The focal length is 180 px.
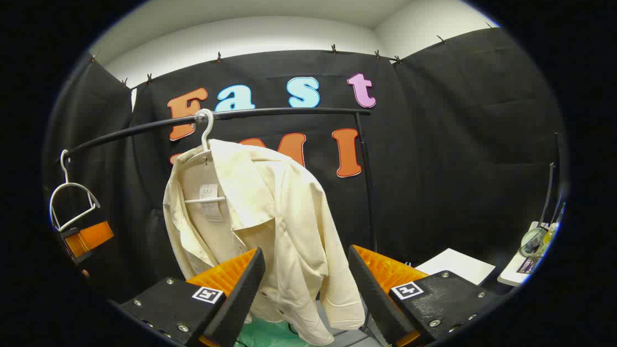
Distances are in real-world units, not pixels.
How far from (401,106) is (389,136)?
1.042ft

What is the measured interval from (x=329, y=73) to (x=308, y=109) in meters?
0.820

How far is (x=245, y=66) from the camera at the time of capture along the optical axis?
0.912m

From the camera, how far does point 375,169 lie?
1.056 meters

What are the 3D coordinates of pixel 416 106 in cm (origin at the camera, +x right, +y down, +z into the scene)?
(81.4, -56.5, 105.7)

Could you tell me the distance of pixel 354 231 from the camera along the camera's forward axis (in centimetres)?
105.6

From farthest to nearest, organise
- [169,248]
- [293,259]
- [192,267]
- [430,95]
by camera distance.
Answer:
1. [430,95]
2. [169,248]
3. [192,267]
4. [293,259]

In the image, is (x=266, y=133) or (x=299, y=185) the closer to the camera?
(x=299, y=185)

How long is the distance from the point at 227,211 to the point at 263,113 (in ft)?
0.840

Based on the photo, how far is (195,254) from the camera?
280mm

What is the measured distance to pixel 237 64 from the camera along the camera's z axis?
2.960 ft

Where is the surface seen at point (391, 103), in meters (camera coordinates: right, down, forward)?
(0.592, -0.554, 1.068)

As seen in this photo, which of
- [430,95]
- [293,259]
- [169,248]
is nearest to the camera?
[293,259]

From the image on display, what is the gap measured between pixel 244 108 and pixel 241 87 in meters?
0.181

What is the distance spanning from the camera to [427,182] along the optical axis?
1081mm

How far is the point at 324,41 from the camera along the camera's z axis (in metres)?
1.047

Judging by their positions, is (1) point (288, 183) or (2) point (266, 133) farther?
(2) point (266, 133)

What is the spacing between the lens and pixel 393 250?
1113 mm

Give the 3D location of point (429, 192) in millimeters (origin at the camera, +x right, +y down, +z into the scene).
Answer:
(884, 163, 1072)

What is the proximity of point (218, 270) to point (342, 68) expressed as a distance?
132.0 cm

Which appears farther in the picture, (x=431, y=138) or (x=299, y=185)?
(x=431, y=138)

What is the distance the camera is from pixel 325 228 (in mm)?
259

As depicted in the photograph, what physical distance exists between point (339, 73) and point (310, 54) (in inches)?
10.55
